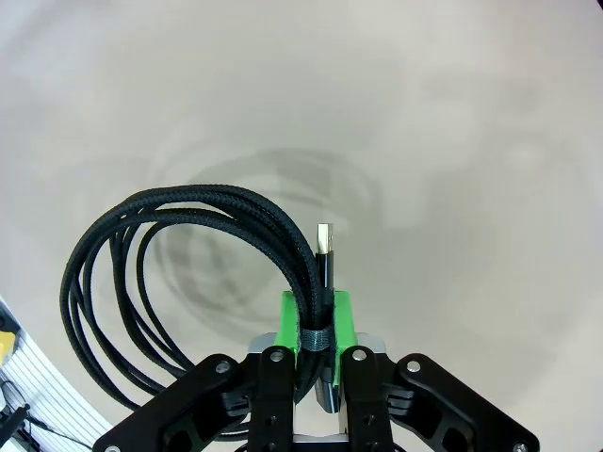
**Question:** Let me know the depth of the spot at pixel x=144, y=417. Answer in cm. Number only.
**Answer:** 7

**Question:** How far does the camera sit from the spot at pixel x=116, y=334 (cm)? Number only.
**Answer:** 24

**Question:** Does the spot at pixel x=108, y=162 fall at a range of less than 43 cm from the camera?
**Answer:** Yes.

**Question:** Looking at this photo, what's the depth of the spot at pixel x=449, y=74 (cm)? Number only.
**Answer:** 18

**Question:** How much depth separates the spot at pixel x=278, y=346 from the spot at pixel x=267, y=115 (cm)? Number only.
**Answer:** 9

